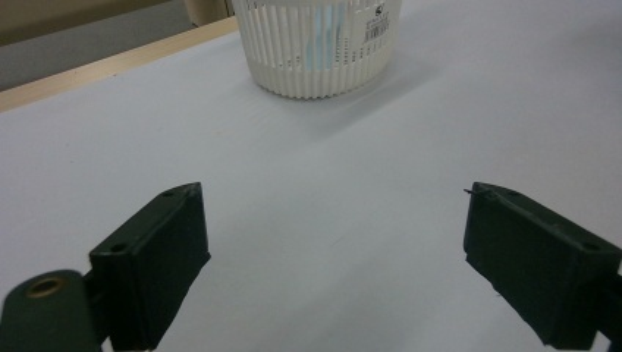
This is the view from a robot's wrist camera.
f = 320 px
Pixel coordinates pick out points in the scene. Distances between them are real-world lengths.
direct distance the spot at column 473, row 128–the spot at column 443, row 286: 15.1 cm
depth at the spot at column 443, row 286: 17.5 cm
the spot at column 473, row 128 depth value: 26.8 cm
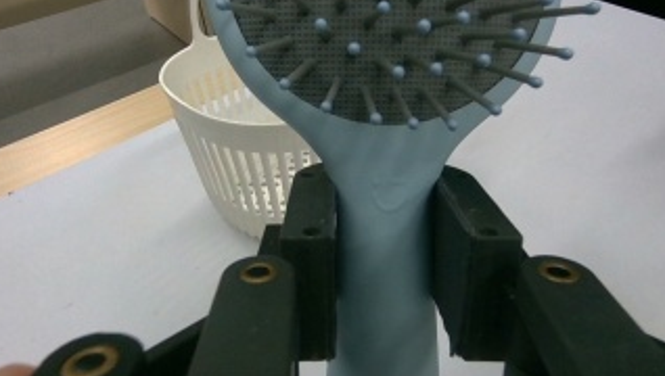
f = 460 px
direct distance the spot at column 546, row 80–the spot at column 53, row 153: 44.8 cm
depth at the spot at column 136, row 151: 36.1 cm
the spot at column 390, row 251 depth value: 9.1 cm
